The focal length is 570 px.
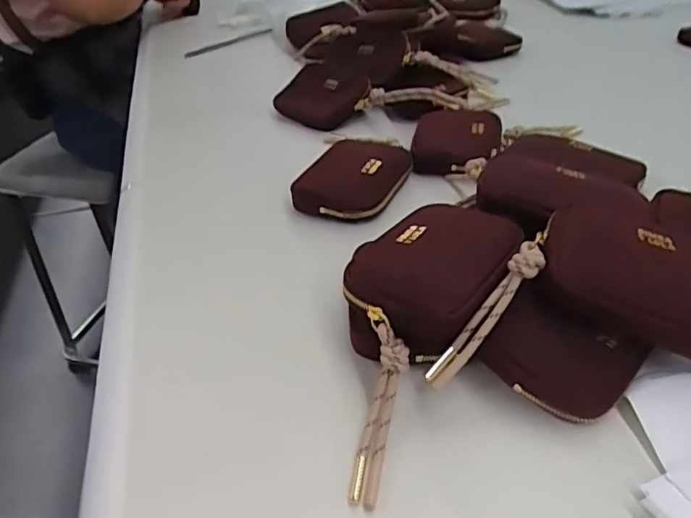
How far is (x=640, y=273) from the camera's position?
12.65 inches

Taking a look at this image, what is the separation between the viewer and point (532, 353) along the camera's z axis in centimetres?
31.2

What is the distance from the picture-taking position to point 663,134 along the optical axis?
32.10 inches

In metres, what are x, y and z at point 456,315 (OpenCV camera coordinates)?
(0.062, 0.032, 0.322)

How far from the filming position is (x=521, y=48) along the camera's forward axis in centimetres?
80.2

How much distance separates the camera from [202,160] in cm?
83.0

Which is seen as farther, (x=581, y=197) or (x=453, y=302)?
(x=581, y=197)

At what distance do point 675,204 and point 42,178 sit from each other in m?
1.10

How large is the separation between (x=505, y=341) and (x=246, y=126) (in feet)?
1.73

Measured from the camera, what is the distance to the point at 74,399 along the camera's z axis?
1.39 metres

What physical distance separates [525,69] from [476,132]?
1.103 feet

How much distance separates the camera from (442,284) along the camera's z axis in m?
0.33

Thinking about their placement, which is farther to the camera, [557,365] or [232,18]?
[232,18]

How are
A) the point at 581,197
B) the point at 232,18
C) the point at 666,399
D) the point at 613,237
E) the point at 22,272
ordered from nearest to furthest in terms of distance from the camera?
the point at 666,399 < the point at 613,237 < the point at 581,197 < the point at 232,18 < the point at 22,272

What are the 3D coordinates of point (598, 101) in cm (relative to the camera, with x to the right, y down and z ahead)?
(36.7, -22.8, 83.3)

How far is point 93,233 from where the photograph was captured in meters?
1.68

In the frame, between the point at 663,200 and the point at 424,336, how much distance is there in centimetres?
22.5

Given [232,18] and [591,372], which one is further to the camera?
[232,18]

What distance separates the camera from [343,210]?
19.10 inches

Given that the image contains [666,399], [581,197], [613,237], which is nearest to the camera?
[666,399]

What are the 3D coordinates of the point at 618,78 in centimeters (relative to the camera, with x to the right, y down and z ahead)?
(39.1, -25.8, 82.1)

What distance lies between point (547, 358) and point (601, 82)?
654 mm

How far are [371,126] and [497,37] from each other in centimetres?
29.2
